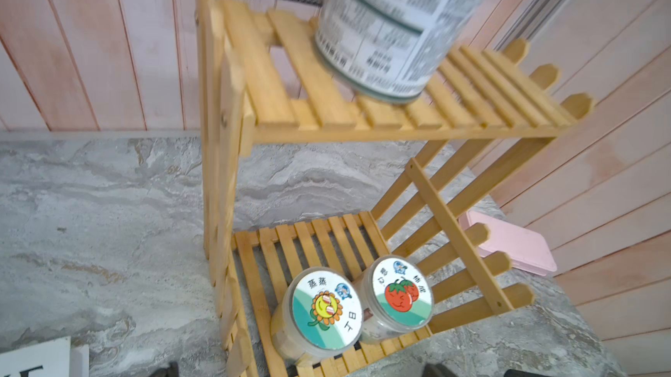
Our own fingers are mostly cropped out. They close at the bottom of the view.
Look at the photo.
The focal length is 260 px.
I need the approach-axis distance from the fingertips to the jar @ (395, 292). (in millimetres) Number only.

164

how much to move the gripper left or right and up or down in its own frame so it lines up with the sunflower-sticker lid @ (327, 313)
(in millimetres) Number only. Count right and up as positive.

28, -99

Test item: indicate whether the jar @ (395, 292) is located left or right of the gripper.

right

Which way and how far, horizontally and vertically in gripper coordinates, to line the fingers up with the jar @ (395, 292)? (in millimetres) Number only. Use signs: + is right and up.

106, -102

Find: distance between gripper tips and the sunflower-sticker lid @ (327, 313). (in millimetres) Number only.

166

